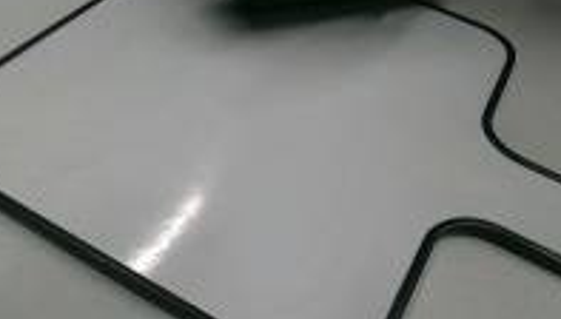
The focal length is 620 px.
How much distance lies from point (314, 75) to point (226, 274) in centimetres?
10.4

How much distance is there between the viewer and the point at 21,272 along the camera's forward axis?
0.161 metres

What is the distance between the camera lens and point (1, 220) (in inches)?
6.77

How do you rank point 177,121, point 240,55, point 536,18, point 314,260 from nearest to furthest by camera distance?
point 314,260 < point 177,121 < point 240,55 < point 536,18

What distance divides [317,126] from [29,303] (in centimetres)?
11.8

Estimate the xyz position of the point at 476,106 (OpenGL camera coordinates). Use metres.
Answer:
(0.076, 0.020, -0.253)

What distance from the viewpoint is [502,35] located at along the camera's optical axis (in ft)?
0.962

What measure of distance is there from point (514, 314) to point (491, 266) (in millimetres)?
17

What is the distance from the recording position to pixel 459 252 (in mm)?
198

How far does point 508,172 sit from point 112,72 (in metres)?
0.147

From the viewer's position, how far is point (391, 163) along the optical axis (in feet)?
0.721

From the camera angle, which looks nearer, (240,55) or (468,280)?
(468,280)

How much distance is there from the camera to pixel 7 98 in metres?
0.207

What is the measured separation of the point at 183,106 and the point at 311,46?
2.68 inches

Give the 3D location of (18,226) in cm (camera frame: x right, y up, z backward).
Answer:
(-7.6, -1.9, -17.2)

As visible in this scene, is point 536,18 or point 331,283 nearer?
point 331,283

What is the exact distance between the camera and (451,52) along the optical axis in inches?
10.95

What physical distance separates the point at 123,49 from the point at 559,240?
6.62 inches

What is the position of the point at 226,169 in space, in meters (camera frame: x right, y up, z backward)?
(-0.018, -0.003, -0.202)

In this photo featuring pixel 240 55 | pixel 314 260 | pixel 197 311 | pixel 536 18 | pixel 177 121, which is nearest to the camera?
pixel 197 311

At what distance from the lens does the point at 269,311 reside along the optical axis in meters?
0.166

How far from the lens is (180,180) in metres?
0.195

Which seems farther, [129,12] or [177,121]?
[129,12]
